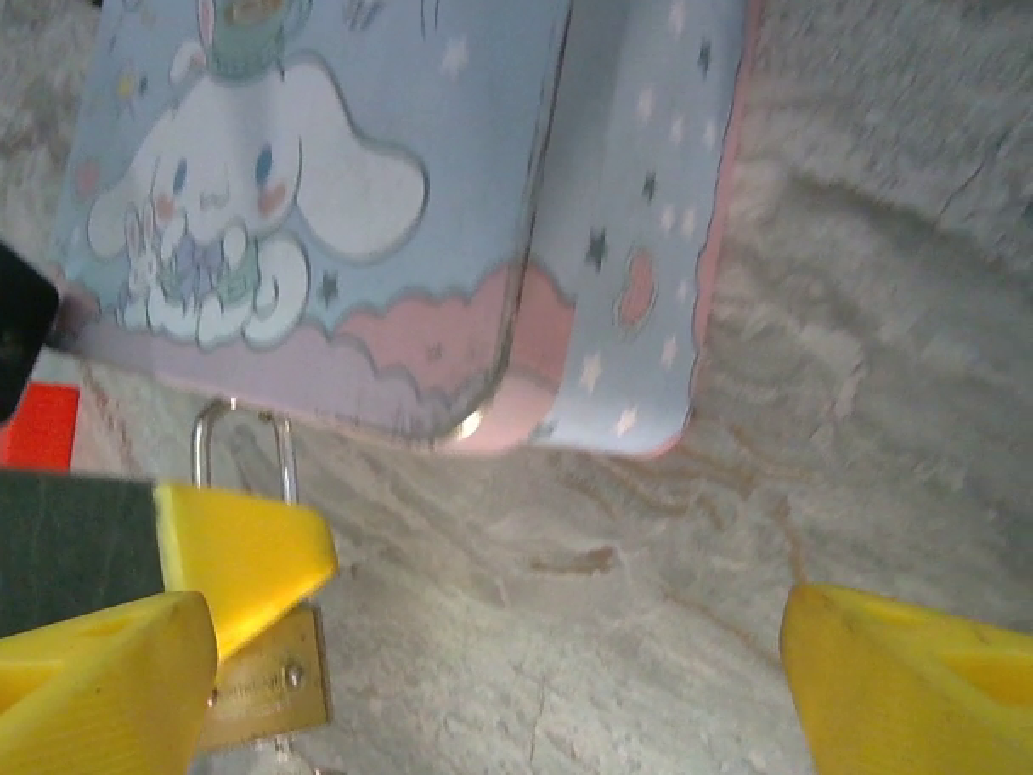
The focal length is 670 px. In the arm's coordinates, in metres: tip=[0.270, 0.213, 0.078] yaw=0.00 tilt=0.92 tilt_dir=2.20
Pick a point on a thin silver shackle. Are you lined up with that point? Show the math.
Thin silver shackle: at (243, 447)
Going straight down, the gripper lands at: (678, 594)
Error right in the picture ≈ -0.164 m
Error up in the picture ≈ 0.048 m
Picture right, in the arm's axes = (cos(yaw), sin(yaw)) = (cos(0.00), sin(0.00)) = (1.000, 0.000)
Picture up, in the arm's axes = (-sin(yaw), cos(yaw)) = (0.000, 1.000)
Move = error right × picture right + error up × picture up = -0.164 × (1.000, 0.000) + 0.048 × (0.000, 1.000) = (-0.164, 0.048) m
Target = tip + move = (0.270, 0.213) + (-0.164, 0.048) = (0.106, 0.261) m
Distance to move = √((-0.164)² + 0.048²) = 0.171 m
Lined up (within 0.02 m)? 0.171 ≥ 0.02, so no
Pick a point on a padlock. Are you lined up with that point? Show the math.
Padlock: at (260, 685)
Going straight down, the gripper lands at: (678, 594)
Error right in the picture ≈ -0.074 m
Error up in the picture ≈ -0.018 m
Picture right, in the arm's axes = (cos(yaw), sin(yaw)) = (cos(0.00), sin(0.00)) = (1.000, 0.000)
Picture up, in the arm's axes = (-sin(yaw), cos(yaw)) = (0.000, 1.000)
Move = error right × picture right + error up × picture up = -0.074 × (1.000, 0.000) + (-0.018) × (0.000, 1.000) = (-0.074, -0.018) m
Target = tip + move = (0.270, 0.213) + (-0.074, -0.018) = (0.196, 0.195) m
Distance to move = √((-0.074)² + (-0.018)²) = 0.076 m
Lined up (within 0.02 m)? 0.076 ≥ 0.02, so no
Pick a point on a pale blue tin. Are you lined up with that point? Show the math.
Pale blue tin: at (372, 186)
Going straight down, the gripper lands at: (678, 594)
Error right in the picture ≈ -0.012 m
Error up in the picture ≈ 0.066 m
Picture right, in the arm's axes = (cos(yaw), sin(yaw)) = (cos(0.00), sin(0.00)) = (1.000, 0.000)
Picture up, in the arm's axes = (-sin(yaw), cos(yaw)) = (0.000, 1.000)
Move = error right × picture right + error up × picture up = -0.012 × (1.000, 0.000) + 0.066 × (0.000, 1.000) = (-0.012, 0.066) m
Target = tip + move = (0.270, 0.213) + (-0.012, 0.066) = (0.258, 0.279) m
Distance to move = √((-0.012)² + 0.066²) = 0.067 m
Lined up (within 0.02 m)? 0.067 ≥ 0.02, so no
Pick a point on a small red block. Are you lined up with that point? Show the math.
Small red block: at (31, 427)
Going straight down, the gripper lands at: (678, 594)
Error right in the picture ≈ -0.320 m
Error up in the picture ≈ 0.071 m
Picture right, in the arm's axes = (cos(yaw), sin(yaw)) = (cos(0.00), sin(0.00)) = (1.000, 0.000)
Picture up, in the arm's axes = (-sin(yaw), cos(yaw)) = (0.000, 1.000)
Move = error right × picture right + error up × picture up = -0.320 × (1.000, 0.000) + 0.071 × (0.000, 1.000) = (-0.320, 0.071) m
Target = tip + move = (0.270, 0.213) + (-0.320, 0.071) = (-0.050, 0.284) m
Distance to move = √((-0.320)² + 0.071²) = 0.328 m
Lined up (within 0.02 m)? 0.328 ≥ 0.02, so no
